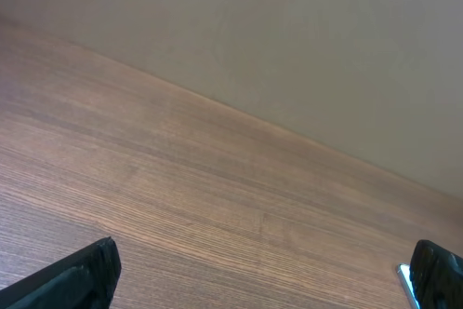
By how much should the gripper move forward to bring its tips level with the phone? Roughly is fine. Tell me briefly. 22 cm from the fingertips.
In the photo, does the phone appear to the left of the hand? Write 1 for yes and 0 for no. 0
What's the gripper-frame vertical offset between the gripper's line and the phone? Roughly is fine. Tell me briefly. Moving 25 cm down aligns it.
